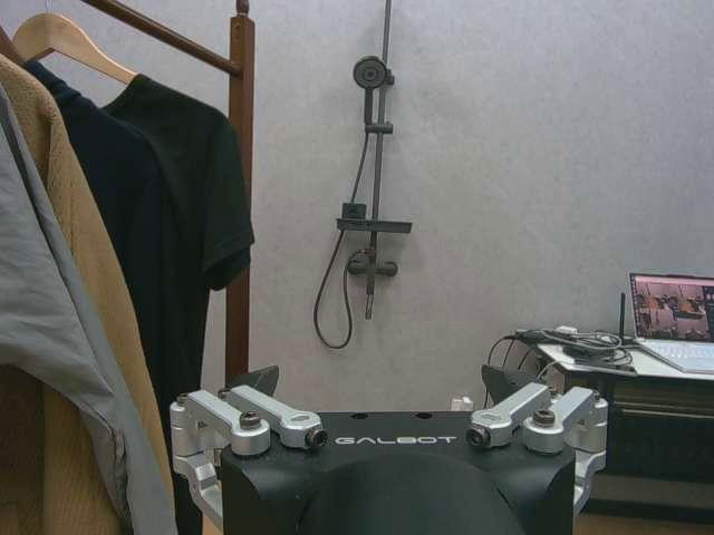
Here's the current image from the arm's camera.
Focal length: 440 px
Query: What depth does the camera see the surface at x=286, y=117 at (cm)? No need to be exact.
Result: Roughly 171 cm from the viewpoint.
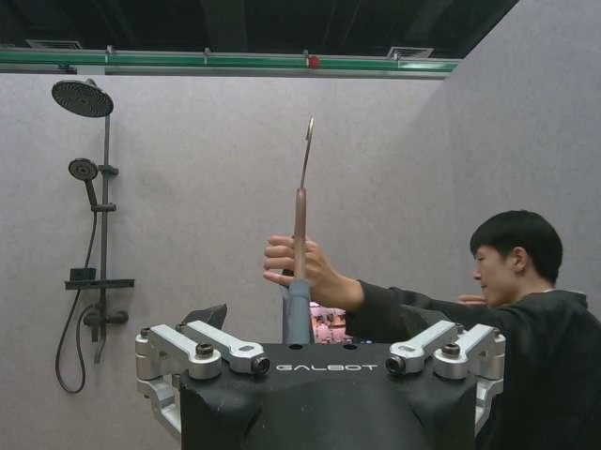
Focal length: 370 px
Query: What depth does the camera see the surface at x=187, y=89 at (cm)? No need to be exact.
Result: Roughly 193 cm from the viewpoint.
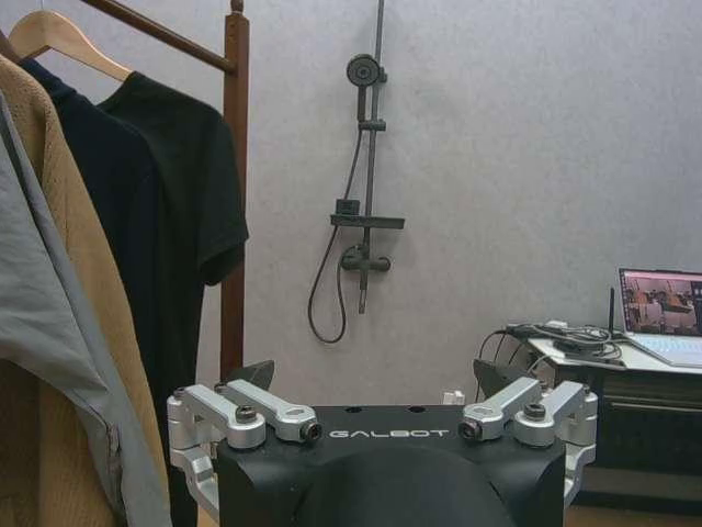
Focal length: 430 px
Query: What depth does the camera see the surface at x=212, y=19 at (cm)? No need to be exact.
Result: Roughly 169 cm from the viewpoint.
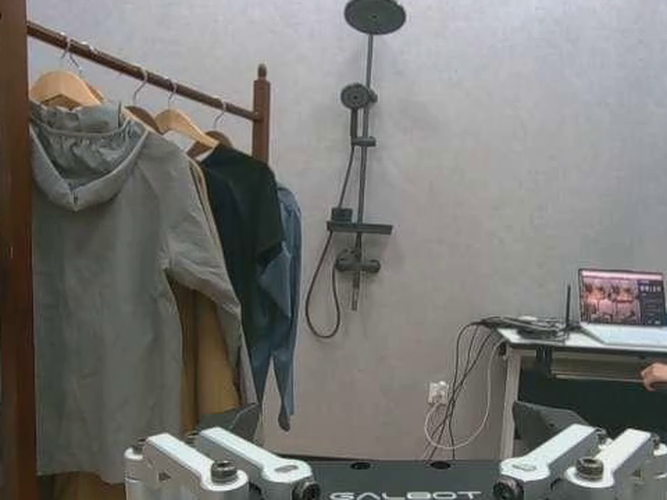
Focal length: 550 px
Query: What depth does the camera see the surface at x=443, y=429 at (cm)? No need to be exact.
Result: Roughly 238 cm from the viewpoint.
